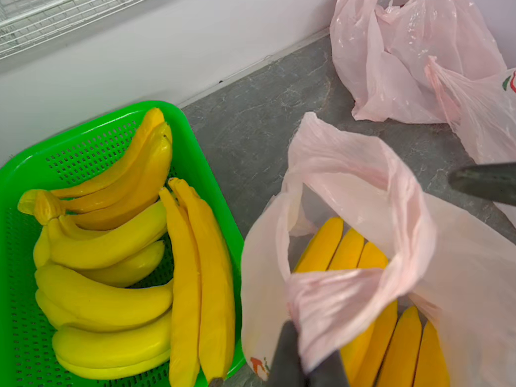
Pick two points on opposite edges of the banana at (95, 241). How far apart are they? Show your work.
Real size: about 13.3 cm
Edge pixels: (50, 249), (165, 229)
Apparent size = sqrt((165 - 50)^2 + (249 - 229)^2) = 117 px
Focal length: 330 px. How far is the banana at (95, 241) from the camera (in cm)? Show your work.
Depth = focal length * real size / apparent size = 330 * 13.3 / 117 = 37.5 cm
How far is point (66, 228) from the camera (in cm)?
42.4
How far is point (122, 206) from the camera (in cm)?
46.8
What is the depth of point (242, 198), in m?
0.524
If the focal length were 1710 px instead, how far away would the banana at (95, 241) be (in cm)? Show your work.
Depth = focal length * real size / apparent size = 1710 * 13.3 / 117 = 194.4 cm
